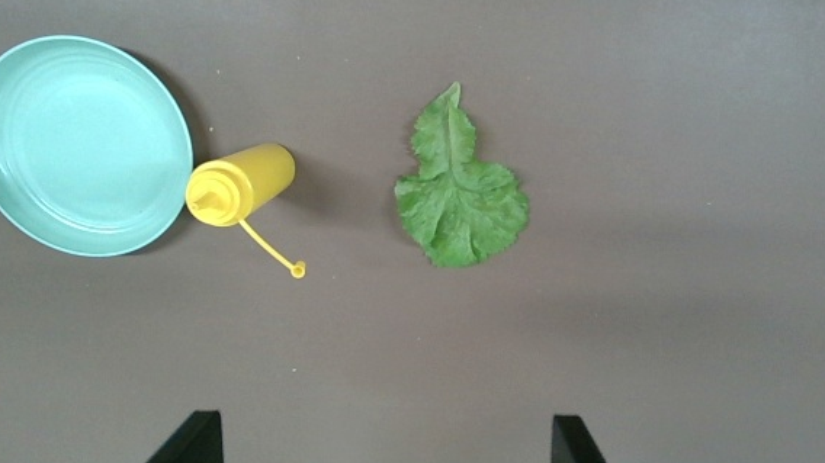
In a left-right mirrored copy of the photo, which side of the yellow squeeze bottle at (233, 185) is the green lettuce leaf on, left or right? left
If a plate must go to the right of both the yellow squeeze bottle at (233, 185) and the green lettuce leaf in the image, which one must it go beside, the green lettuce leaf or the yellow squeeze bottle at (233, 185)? the green lettuce leaf
